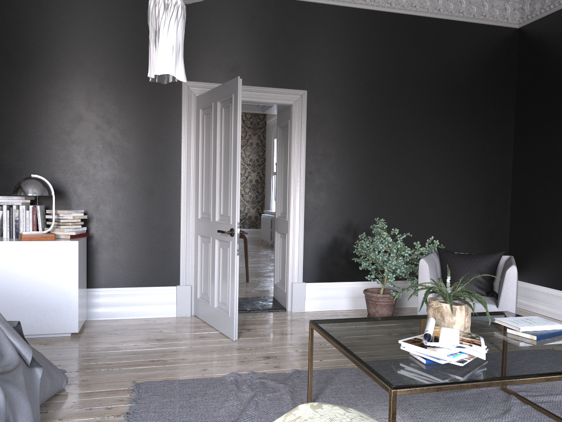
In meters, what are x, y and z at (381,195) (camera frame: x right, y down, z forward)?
(1.20, -0.30, 5.84)

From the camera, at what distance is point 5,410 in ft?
7.67

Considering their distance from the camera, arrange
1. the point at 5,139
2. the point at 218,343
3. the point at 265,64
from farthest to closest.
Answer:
the point at 265,64 → the point at 5,139 → the point at 218,343

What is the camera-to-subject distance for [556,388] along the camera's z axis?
3.45 metres

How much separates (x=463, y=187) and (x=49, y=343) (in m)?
4.93

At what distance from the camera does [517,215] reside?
6188 millimetres

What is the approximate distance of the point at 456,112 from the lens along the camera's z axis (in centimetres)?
604

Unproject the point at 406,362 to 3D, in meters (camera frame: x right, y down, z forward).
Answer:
(0.59, 0.66, 2.27)

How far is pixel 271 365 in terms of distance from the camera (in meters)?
3.82

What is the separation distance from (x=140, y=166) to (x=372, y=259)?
2724mm

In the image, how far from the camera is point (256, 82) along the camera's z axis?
5.39 m

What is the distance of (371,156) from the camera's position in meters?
5.78

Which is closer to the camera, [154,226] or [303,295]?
[154,226]

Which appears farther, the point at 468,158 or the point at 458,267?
the point at 468,158

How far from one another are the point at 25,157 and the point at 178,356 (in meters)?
2.59

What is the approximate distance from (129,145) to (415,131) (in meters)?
3.33

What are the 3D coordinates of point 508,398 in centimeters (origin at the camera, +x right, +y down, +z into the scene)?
(152, 118, 325)

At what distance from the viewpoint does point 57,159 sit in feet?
16.2

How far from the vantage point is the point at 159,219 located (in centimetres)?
521

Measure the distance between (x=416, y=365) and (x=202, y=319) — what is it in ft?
10.6

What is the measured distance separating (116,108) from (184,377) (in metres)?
2.93

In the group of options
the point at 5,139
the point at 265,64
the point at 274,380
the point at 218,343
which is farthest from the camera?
the point at 265,64
